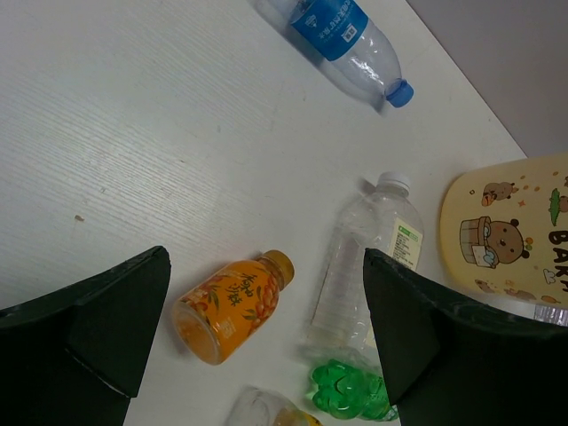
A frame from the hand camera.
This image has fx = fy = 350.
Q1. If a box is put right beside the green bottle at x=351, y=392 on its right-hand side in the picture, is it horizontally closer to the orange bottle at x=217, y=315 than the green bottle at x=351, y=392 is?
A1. no

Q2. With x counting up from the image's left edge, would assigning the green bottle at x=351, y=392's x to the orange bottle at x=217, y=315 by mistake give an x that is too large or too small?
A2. too large

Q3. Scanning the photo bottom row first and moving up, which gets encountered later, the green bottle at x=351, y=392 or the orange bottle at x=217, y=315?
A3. the orange bottle

